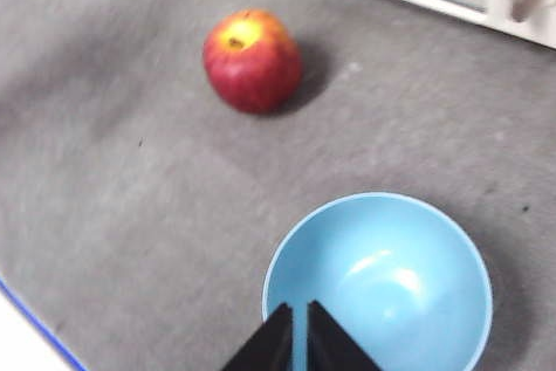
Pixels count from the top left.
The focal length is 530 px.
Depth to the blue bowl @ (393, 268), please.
12.9 inches
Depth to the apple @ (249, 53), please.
14.7 inches
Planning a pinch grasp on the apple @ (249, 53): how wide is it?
2.9 inches
